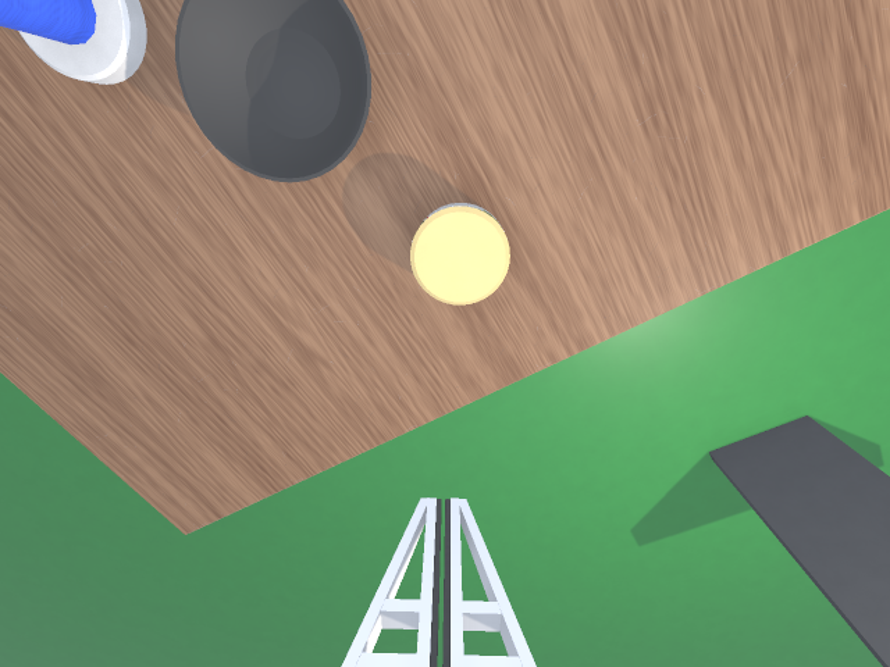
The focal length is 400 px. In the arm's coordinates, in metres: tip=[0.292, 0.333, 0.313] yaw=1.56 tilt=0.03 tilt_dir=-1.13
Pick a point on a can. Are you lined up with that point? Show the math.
Can: pixel (459, 253)
Going straight down, the gripper lands at: (456, 258)
Error right in the picture ≈ 0.003 m
Error up in the picture ≈ 0.004 m
Picture right, in the arm's axes = (cos(yaw), sin(yaw)) = (cos(1.56), sin(1.56)) = (0.011, 1.000)
Picture up, in the arm's axes = (-sin(yaw), cos(yaw)) = (-1.000, 0.011)
Move = error right × picture right + error up × picture up = 0.003 × (0.011, 1.000) + 0.004 × (-1.000, 0.011) = (-0.004, 0.003) m
Target = tip + move = (0.292, 0.333) + (-0.004, 0.003) = (0.288, 0.336) m
Distance to move = √((-0.004)² + 0.003²) = 0.005 m
Lined up (within 0.02 m)? 0.005 < 0.02, so yes
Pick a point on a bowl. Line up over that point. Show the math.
Bowl: pixel (276, 82)
Going straight down, the gripper lands at: (456, 258)
Error right in the picture ≈ -0.146 m
Error up in the picture ≈ 0.130 m
Picture right, in the arm's axes = (cos(yaw), sin(yaw)) = (cos(1.56), sin(1.56)) = (0.011, 1.000)
Picture up, in the arm's axes = (-sin(yaw), cos(yaw)) = (-1.000, 0.011)
Move = error right × picture right + error up × picture up = -0.146 × (0.011, 1.000) + 0.130 × (-1.000, 0.011) = (-0.132, -0.145) m
Target = tip + move = (0.292, 0.333) + (-0.132, -0.145) = (0.160, 0.188) m
Distance to move = √((-0.132)² + (-0.145)²) = 0.196 m
Already lined up (within 0.02 m)? 0.196 ≥ 0.02, so no
